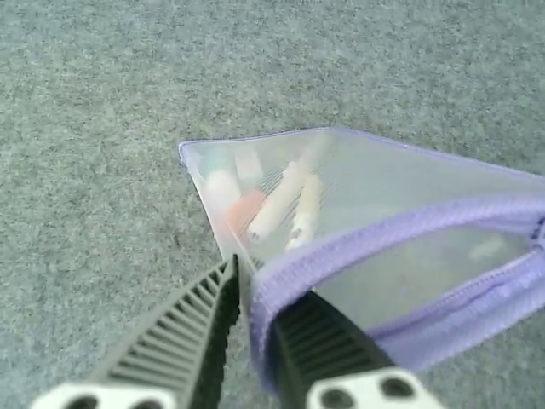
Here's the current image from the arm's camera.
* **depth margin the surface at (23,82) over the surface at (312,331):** 194 millimeters
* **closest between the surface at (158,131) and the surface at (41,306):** the surface at (41,306)
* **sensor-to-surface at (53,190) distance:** 268 millimeters
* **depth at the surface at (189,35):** 319 millimeters
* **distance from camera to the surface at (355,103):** 324 millimeters
